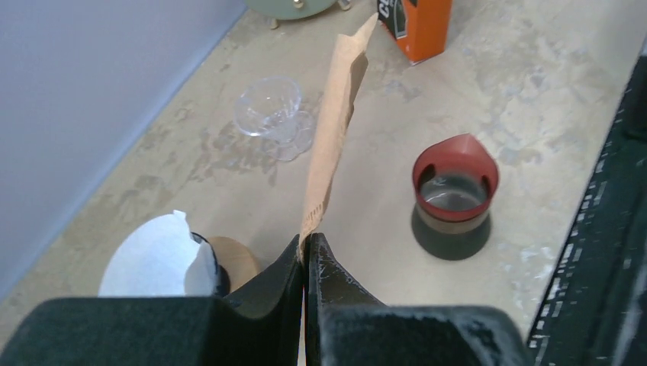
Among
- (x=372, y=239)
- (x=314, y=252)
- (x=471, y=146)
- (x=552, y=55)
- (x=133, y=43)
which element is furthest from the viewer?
(x=133, y=43)

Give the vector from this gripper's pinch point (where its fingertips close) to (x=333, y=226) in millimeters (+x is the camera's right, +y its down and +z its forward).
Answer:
(15, 29, 289)

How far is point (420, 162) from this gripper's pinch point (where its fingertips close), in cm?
18.4

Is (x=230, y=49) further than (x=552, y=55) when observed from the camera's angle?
Yes

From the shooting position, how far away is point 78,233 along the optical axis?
22.67 inches

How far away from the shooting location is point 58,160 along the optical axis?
575 millimetres

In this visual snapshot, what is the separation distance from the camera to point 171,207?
1.768 feet

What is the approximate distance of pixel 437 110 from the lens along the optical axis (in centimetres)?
47.1

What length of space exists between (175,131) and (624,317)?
0.687 m

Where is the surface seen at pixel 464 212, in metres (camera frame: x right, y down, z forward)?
(0.114, 0.022, 0.274)

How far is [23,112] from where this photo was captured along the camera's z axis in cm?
51.3

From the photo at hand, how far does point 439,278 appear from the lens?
0.372 m

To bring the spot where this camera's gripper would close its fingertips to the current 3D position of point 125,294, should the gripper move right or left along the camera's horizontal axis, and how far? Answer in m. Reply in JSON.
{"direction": "left", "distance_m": 0.165}

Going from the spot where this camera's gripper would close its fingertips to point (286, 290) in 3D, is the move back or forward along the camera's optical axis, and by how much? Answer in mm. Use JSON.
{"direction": "back", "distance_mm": 61}

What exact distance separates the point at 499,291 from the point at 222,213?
15.15 inches

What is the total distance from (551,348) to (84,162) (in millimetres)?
762

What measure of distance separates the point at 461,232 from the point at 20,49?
2.165 ft

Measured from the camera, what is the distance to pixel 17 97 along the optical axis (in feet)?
1.644

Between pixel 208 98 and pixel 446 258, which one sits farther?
pixel 208 98

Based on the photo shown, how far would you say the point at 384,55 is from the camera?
0.548m

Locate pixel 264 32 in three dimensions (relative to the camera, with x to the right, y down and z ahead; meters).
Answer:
(-0.133, -0.318, 0.676)

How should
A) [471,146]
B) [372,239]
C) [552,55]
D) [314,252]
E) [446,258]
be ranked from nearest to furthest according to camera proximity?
[314,252] < [471,146] < [446,258] < [372,239] < [552,55]

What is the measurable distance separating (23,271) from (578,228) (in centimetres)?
85.1

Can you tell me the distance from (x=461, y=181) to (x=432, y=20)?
259 millimetres

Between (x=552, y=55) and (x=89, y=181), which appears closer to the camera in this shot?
(x=552, y=55)

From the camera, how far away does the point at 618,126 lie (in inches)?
15.13

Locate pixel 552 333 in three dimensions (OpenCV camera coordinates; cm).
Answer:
(21.8, 14.4, 31.6)
